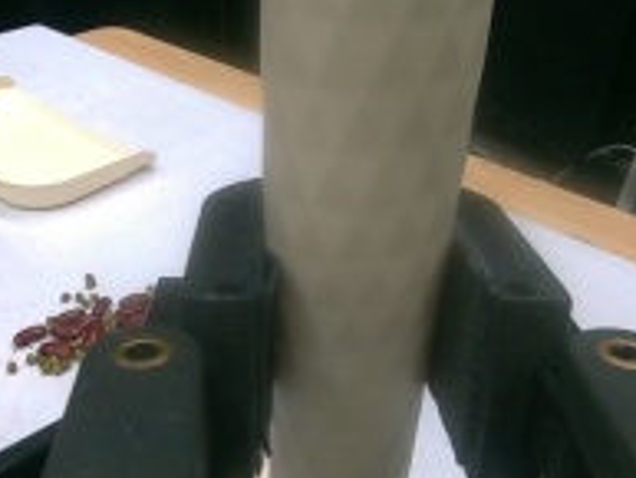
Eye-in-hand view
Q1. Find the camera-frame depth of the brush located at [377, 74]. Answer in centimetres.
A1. 7.1 cm

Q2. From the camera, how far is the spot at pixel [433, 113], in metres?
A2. 0.075 m

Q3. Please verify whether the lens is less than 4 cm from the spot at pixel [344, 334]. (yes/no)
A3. no

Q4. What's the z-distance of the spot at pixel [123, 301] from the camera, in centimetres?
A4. 37.2 cm

